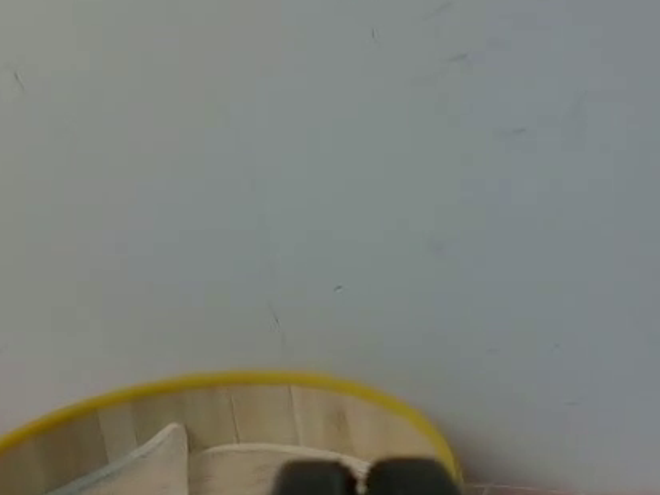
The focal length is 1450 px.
Could you estimate how far the spot at pixel x=540, y=176 is from the camera? Answer in mm. Digits only.
693

distance camera the spot at pixel x=422, y=7
Answer in mm. Digits only.
680

camera to the spot at pixel x=524, y=484 distance pls
Answer in mm. Digits only.
766

